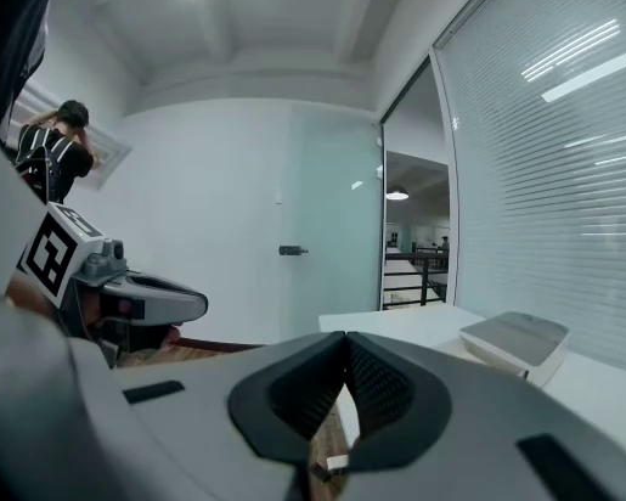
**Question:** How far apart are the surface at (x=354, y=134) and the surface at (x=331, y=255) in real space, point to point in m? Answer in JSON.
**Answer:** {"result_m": 1.13}

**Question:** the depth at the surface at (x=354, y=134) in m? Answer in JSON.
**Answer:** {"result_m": 1.46}

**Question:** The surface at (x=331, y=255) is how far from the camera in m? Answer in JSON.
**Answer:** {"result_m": 1.51}

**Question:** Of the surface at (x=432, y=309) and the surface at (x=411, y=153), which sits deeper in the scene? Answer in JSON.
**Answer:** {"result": "surface at (x=411, y=153)"}

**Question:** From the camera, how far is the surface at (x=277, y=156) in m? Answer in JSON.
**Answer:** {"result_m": 1.49}

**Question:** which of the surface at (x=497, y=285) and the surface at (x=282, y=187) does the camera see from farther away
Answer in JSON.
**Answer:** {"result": "surface at (x=282, y=187)"}

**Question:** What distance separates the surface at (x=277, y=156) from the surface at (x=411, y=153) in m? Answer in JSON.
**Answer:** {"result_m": 1.45}

